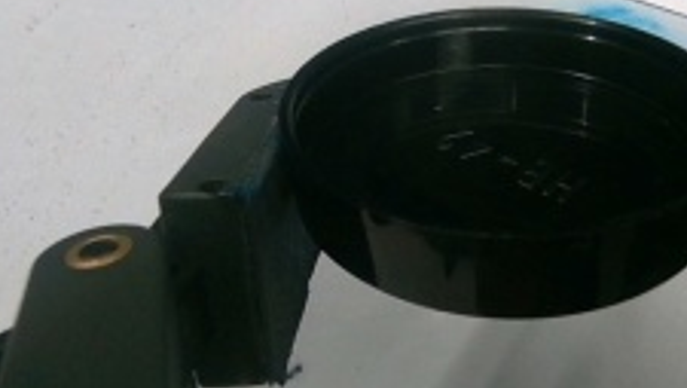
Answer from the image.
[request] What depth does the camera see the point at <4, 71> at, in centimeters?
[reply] Approx. 20.4 cm
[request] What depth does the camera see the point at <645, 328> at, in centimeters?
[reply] Approx. 12.6 cm
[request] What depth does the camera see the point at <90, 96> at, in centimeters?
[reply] Approx. 19.2 cm
